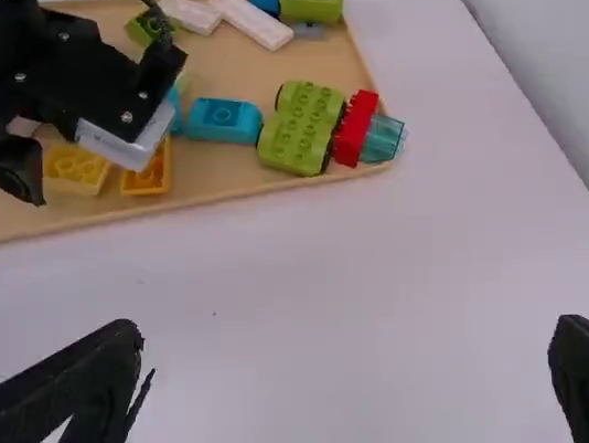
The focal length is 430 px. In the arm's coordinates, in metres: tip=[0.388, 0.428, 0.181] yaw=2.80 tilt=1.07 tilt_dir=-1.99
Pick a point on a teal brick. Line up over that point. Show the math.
Teal brick: at (223, 120)
Spot straight below the gripper: (305, 435)
Offset right in the picture ≈ -0.083 m
Offset up in the picture ≈ 0.230 m
Picture right, in the arm's axes = (cos(yaw), sin(yaw)) = (cos(2.80), sin(2.80)) = (-0.942, 0.335)
Picture up, in the arm's axes = (-sin(yaw), cos(yaw)) = (-0.335, -0.942)
Move = offset right · picture right + offset up · picture up = -0.083 · (-0.942, 0.335) + 0.230 · (-0.335, -0.942) = (0.001, -0.244) m
Target = tip + move = (0.388, 0.428) + (0.001, -0.244) = (0.389, 0.184) m
Distance to move = √(0.001² + (-0.244)²) = 0.244 m
Already lined up (within 0.02 m)? 0.244 ≥ 0.02, so no
